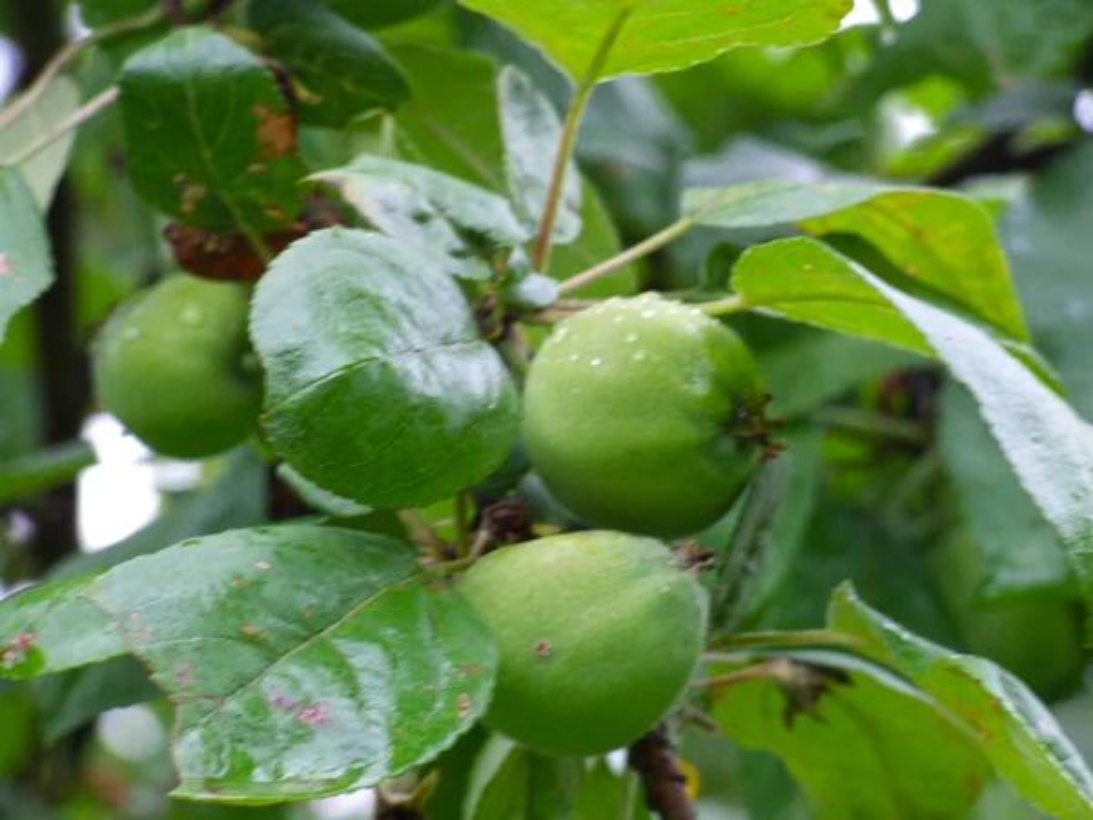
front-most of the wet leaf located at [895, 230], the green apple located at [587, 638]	green apple
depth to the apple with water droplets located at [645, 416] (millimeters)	350
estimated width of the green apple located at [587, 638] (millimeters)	38
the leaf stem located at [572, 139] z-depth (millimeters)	395
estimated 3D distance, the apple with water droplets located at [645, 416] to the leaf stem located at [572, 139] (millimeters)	68
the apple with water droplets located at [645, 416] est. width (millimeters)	40
